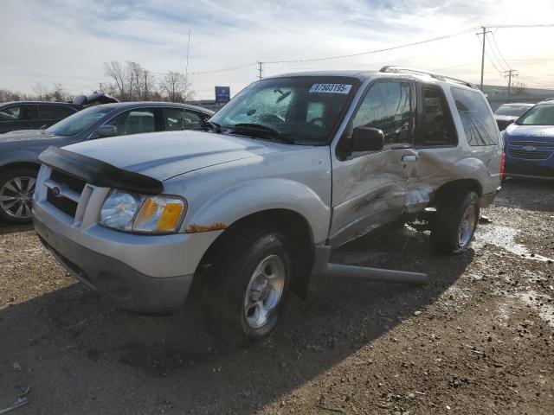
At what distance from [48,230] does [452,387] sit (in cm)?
274

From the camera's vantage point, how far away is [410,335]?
329cm

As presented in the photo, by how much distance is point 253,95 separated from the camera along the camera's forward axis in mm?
4078

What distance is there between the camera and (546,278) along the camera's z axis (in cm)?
446

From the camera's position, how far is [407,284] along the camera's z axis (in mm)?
4059

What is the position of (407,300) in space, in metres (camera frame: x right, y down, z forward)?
(1.16, 0.83, 3.87)

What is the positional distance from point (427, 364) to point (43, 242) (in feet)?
9.17

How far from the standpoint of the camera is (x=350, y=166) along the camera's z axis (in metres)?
3.29

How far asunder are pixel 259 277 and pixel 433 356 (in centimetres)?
132

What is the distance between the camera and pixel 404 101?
12.9 ft

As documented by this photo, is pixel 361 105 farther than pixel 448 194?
No

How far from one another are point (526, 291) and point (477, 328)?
108 centimetres

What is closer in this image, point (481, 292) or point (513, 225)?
point (481, 292)

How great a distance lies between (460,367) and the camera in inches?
113

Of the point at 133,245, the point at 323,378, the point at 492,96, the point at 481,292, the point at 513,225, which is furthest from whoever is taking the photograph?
the point at 492,96

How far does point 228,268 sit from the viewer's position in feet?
8.54

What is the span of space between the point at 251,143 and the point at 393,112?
4.73ft

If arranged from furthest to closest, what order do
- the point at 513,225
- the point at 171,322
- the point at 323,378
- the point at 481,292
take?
the point at 513,225 → the point at 481,292 → the point at 171,322 → the point at 323,378

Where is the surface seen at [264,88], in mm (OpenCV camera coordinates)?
(-117, -1109, 4062)

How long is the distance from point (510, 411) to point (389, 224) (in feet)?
6.65

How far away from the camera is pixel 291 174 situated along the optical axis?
9.48 feet

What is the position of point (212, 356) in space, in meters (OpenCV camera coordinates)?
(-0.42, 0.98, 2.86)

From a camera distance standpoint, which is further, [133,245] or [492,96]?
[492,96]
